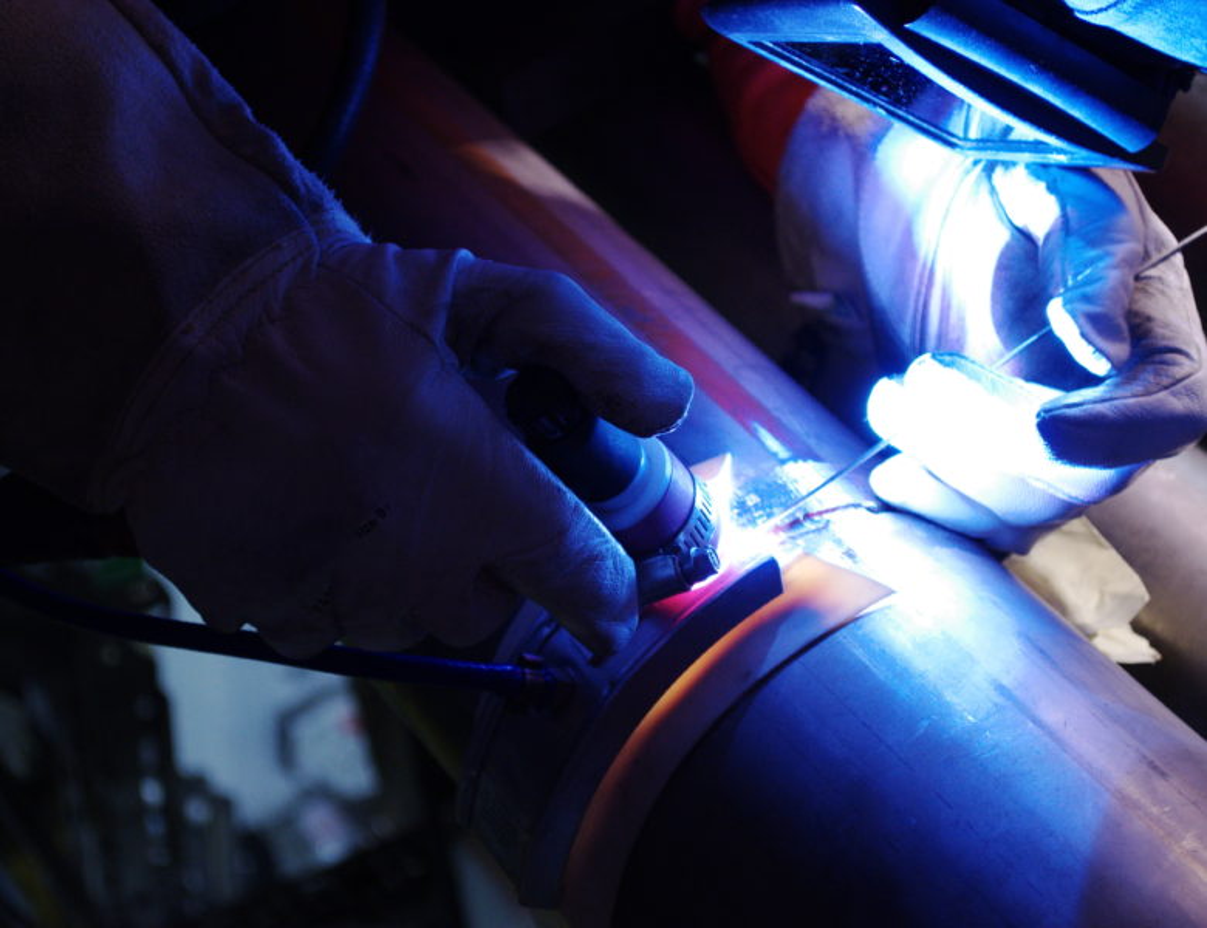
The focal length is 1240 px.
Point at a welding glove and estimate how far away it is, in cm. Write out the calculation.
Pixel: (992, 286)
Opposite edges: (782, 166), (1206, 407)
Size in pixels = sqrt((1206 - 782)**2 + (407 - 166)**2) = 488 px
True size ~ 21.8 cm
Depth = focal length * true size / size in pixels = 1240 * 21.8 / 488 = 55.4 cm
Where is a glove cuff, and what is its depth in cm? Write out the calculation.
Pixel: (208, 350)
Opposite edges: (87, 501), (331, 211)
Size in pixels = sqrt((331 - 87)**2 + (501 - 211)**2) = 379 px
True size ~ 12.8 cm
Depth = focal length * true size / size in pixels = 1240 * 12.8 / 379 = 41.9 cm
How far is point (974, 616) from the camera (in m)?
0.48
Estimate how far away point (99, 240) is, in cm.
41.3
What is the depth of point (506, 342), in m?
0.45
